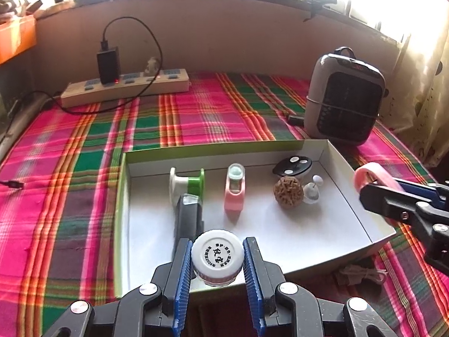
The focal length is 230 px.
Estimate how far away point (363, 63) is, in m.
0.244
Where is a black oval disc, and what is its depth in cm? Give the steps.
Pixel: (291, 166)
Edge pixels: (274, 167), (312, 165)
Size in pixels = sqrt((312 - 274)^2 + (167 - 165)^2) = 38 px
Physical size ≈ 4.3 cm
Distance from the camera = focal length * physical size / size in pixels = 230 * 4.3 / 38 = 26.0 cm
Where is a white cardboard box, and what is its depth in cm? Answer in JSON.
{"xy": [344, 174], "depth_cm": 23.9}
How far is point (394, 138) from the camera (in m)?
0.386
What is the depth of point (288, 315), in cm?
6.8
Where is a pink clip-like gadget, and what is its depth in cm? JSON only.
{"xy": [235, 189], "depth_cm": 21.5}
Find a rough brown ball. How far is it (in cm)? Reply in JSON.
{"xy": [288, 192], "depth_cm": 21.2}
